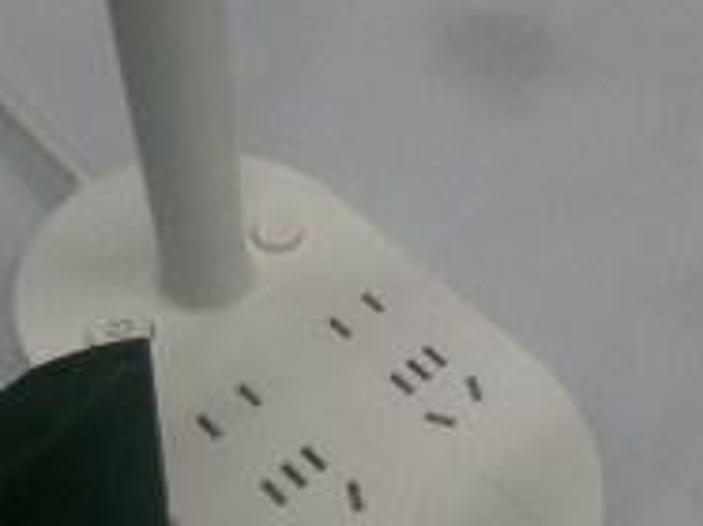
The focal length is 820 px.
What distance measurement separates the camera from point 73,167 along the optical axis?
27.7cm

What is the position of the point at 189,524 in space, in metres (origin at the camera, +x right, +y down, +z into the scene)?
(-0.037, 0.061, 0.192)

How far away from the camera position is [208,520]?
0.19 metres

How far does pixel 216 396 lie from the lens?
0.21m

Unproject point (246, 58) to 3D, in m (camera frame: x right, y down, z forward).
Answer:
(-0.040, -0.081, 0.340)

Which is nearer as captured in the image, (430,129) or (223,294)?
(223,294)

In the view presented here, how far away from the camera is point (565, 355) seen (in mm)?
260

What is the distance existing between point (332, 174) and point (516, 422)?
129mm

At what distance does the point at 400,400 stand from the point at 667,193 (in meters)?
0.16

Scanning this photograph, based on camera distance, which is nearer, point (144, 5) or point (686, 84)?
point (144, 5)

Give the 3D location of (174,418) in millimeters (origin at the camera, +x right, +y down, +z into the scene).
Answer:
(-43, 39, 208)

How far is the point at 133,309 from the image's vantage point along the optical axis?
0.743 ft

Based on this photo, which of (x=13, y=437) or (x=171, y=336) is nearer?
(x=13, y=437)

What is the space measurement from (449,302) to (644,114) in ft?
0.52

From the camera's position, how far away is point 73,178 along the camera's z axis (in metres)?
0.28

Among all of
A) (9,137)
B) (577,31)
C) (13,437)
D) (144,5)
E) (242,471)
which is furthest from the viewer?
(577,31)

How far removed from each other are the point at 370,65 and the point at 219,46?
18.0cm

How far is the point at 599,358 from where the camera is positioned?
260 millimetres

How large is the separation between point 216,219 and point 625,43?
240 mm

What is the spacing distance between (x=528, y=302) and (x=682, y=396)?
0.196 ft

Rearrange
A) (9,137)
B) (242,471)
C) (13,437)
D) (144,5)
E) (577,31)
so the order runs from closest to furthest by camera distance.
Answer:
(13,437)
(144,5)
(242,471)
(9,137)
(577,31)

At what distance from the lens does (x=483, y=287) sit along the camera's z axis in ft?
0.91

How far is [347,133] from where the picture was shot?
0.32 m
